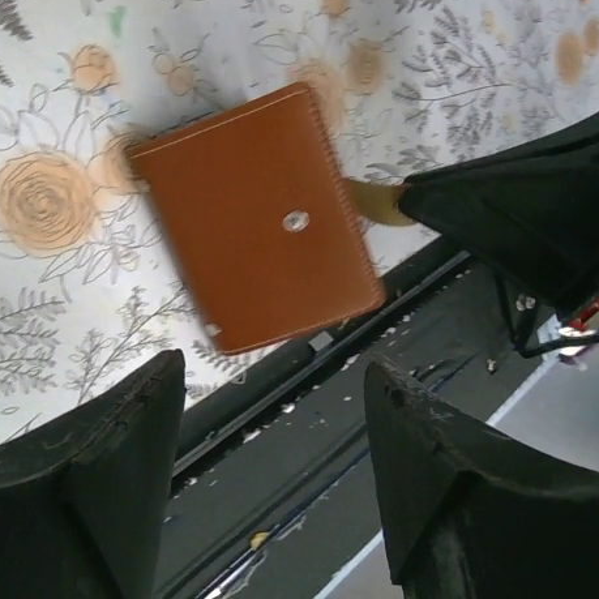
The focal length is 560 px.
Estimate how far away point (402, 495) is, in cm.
9.5
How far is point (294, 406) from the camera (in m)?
0.31
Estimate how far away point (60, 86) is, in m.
0.22
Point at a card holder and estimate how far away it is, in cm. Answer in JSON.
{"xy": [261, 213], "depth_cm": 23.4}
